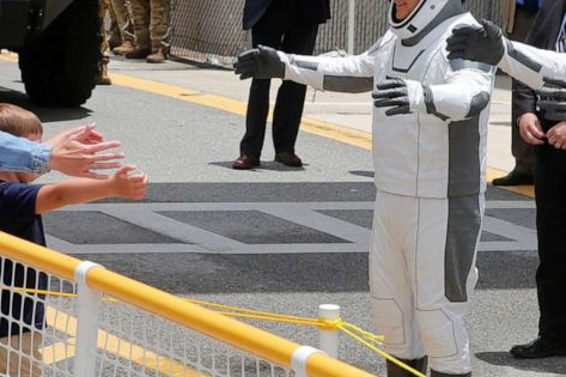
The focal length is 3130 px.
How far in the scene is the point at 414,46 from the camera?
34.2 feet

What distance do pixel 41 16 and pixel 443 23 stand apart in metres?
13.0

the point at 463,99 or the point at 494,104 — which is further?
the point at 494,104

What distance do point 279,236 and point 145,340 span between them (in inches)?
473

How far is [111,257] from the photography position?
55.1 ft

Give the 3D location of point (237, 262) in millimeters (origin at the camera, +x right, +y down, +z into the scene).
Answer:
(-245, 400, 16867)

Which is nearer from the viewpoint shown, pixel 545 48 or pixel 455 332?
pixel 455 332

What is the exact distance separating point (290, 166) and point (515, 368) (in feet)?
28.3

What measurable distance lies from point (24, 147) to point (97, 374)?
1186 mm

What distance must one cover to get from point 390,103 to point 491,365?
4195 mm

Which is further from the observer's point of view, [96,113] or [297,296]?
[96,113]

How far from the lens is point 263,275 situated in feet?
53.6

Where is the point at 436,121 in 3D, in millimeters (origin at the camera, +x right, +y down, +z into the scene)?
(502, -219, 10284)

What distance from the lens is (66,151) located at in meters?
7.29

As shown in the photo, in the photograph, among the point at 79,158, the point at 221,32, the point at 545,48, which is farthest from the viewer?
the point at 221,32

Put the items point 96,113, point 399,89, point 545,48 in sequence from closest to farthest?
point 399,89 < point 545,48 < point 96,113

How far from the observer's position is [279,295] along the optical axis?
51.0 feet

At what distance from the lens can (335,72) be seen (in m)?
11.3

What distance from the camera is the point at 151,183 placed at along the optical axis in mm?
20850

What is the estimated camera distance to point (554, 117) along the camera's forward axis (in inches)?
357

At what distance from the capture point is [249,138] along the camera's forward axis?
21821 millimetres

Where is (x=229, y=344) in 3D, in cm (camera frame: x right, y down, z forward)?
(-9, 27, 549)

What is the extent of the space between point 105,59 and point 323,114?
3.52 meters
